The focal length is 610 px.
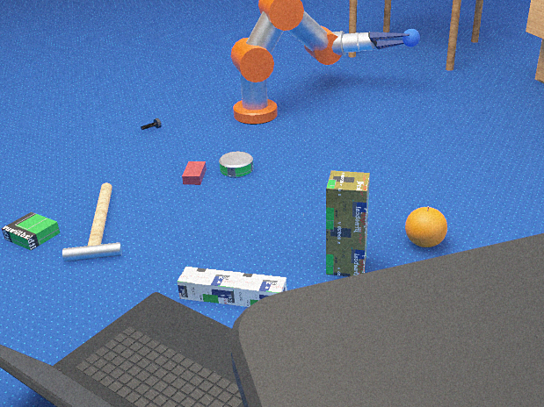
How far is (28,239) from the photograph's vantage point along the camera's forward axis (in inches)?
50.14

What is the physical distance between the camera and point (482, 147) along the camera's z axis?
5.266 feet

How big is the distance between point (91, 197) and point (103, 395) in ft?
2.101

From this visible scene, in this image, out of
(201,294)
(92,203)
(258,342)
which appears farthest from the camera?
(92,203)

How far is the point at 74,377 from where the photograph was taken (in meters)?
0.960

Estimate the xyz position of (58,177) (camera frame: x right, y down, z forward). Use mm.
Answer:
(-533, -65, 1560)

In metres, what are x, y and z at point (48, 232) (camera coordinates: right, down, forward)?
(-0.468, 0.062, 1.312)

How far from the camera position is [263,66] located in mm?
1722

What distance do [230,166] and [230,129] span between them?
0.982 feet

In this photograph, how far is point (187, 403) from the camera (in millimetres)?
902

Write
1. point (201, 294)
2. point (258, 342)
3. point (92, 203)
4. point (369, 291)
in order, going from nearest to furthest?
point (258, 342), point (369, 291), point (201, 294), point (92, 203)

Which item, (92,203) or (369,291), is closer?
(369,291)

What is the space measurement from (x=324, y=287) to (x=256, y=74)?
1.386 meters

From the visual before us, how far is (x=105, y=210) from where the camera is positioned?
1.373 meters

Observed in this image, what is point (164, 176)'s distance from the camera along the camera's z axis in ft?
5.053

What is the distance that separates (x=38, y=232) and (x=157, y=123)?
0.593 metres

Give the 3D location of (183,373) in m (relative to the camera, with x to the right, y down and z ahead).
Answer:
(-0.137, 0.263, 0.954)

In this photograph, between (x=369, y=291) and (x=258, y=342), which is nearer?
(x=258, y=342)

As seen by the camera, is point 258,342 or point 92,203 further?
point 92,203

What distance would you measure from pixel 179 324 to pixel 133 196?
49.7cm

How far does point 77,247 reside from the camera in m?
1.240

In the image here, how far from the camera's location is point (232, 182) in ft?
4.913

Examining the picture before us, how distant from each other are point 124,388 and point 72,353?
5.05 inches
